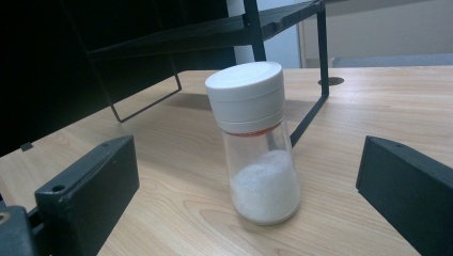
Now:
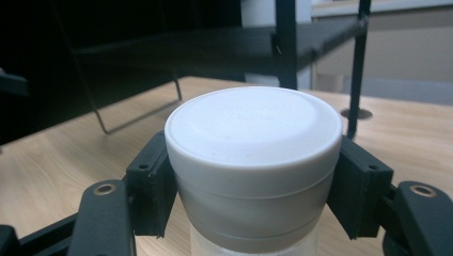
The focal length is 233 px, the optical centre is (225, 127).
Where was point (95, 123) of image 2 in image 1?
[109, 115]
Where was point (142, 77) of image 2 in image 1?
[140, 78]
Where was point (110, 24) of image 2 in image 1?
[105, 31]
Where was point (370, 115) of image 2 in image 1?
[342, 81]
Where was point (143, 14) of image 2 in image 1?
[135, 19]
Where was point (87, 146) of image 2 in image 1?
[106, 133]
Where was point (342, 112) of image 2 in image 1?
[319, 81]
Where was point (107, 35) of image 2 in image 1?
[103, 42]
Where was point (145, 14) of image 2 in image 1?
[137, 18]
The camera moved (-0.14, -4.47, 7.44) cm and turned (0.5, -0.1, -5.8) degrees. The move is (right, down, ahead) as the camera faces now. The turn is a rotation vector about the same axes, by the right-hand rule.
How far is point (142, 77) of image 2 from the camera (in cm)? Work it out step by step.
Same point in image 1: (140, 78)
Lens distortion: small
Without the rotation = (140, 78) rotated by (-0.5, 0.1, 5.8) degrees = (146, 72)
Parallax in y = 72 − 77 = -5 px, too small to triangulate
Depth by eye ≈ 135.3 cm
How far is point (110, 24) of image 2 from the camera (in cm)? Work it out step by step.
Same point in image 1: (105, 31)
Lens distortion: small
Without the rotation = (105, 31) rotated by (-0.5, 0.1, 5.8) degrees = (116, 22)
Parallax in x = 116 − 110 = 6 px, too small to triangulate
Depth by eye ≈ 123.5 cm
